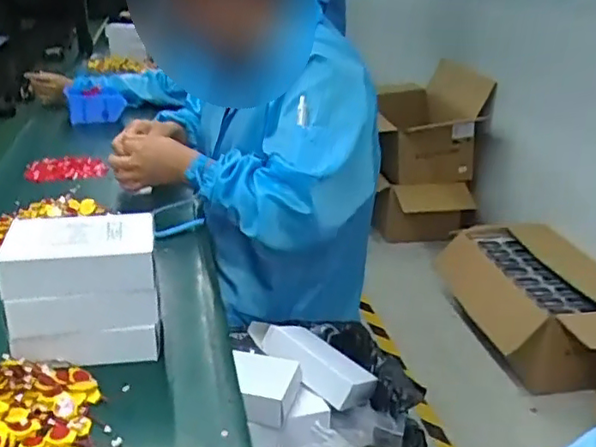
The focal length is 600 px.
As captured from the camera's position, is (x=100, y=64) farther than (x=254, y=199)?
Yes

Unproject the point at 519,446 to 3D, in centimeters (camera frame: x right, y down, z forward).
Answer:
(57.0, 57.4, 155.8)

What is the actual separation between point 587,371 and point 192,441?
1498 mm

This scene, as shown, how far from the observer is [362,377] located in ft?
2.761

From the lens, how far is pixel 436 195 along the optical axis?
2388 millimetres

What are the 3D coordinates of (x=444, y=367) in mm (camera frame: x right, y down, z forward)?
(429, 422, 1770)

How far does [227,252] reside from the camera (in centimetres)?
106.9

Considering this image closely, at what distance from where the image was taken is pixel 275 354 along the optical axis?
2.631 feet

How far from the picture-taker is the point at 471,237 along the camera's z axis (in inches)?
80.71

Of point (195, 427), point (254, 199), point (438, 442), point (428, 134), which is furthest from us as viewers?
point (428, 134)

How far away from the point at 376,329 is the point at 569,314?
62.1 cm

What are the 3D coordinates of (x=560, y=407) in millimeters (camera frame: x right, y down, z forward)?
(703, 494, 1620)

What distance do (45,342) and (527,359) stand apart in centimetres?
146.7

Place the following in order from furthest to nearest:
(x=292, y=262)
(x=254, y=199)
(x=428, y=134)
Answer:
(x=428, y=134), (x=292, y=262), (x=254, y=199)

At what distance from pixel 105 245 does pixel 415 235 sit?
2062 mm

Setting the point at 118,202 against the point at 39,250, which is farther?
the point at 118,202

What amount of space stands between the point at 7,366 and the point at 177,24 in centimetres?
85.1

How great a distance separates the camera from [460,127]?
229.6cm

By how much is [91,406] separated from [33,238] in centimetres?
16.7

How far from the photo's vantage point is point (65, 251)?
551 mm

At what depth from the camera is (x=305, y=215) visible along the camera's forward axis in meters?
0.882

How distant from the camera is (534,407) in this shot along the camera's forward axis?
161.7 centimetres

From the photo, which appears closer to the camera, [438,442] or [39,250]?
[39,250]
